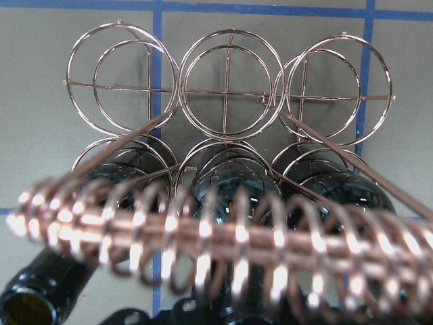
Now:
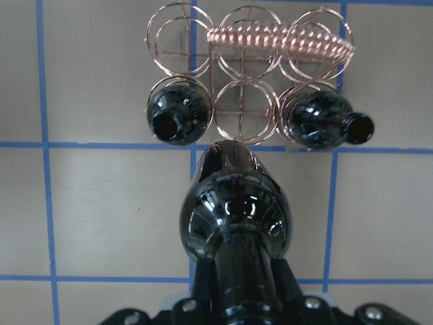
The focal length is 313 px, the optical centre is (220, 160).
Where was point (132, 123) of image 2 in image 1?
hidden
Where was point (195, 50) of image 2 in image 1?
[159, 83]
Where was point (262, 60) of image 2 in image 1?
[253, 98]
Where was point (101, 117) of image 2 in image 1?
[30, 173]
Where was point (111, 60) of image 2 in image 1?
[42, 96]
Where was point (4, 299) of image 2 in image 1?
out of view
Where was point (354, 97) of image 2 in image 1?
[379, 151]
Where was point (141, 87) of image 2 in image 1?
[84, 133]
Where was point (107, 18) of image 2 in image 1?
[35, 37]
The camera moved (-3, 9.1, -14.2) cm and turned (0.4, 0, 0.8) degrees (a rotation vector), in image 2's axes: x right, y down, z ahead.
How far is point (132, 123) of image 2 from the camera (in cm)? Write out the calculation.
In image 1: hidden, so can't triangulate
Depth by eye ≈ 51.4 cm
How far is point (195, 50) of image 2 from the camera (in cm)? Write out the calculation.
In image 1: (159, 83)
Lens distortion: small
Without the rotation = (159, 83) rotated by (-0.4, 0, -0.8) degrees = (158, 86)
Disparity in x = 158 − 195 = -37 px
Pixels from centre = 158 − 220 = -62 px
Depth = (focal length × move right − pixels from centre × move ahead) ÷ disparity = (313 × (-3) − (-62) × (-14.2)) ÷ (-37) = (-939 − 880.4) ÷ (-37) = -1819.4 ÷ (-37) = 49.2 cm
